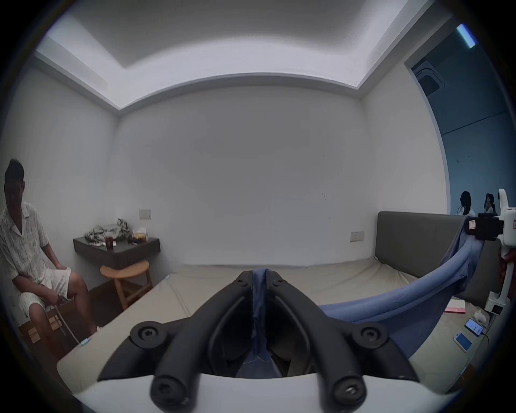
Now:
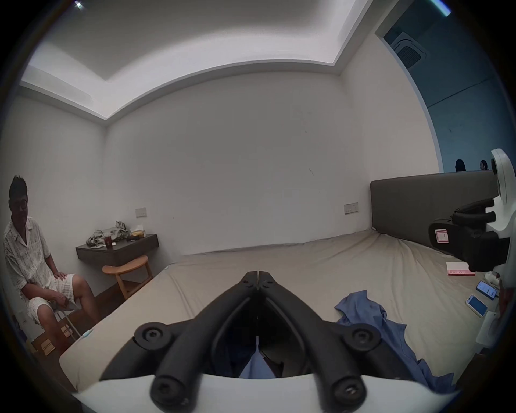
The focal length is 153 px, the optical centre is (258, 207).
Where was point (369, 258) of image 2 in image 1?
[371, 289]
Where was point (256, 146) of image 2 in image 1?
[272, 164]
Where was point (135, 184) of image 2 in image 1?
[142, 183]
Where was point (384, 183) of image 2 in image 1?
[392, 215]
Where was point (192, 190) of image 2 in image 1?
[202, 200]
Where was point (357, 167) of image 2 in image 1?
[368, 196]
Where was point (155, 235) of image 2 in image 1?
[157, 240]
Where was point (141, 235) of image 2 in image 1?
[144, 239]
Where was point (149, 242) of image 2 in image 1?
[151, 246]
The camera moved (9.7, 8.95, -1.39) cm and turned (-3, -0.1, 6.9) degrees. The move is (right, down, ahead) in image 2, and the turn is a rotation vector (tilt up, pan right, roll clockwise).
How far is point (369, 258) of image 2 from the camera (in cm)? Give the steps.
Same point in image 1: (371, 289)
Lens distortion: too large to triangulate
Depth ≈ 78.6 cm
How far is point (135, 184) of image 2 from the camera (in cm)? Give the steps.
Same point in image 1: (142, 183)
Lens distortion: too large to triangulate
Depth ≈ 133.5 cm
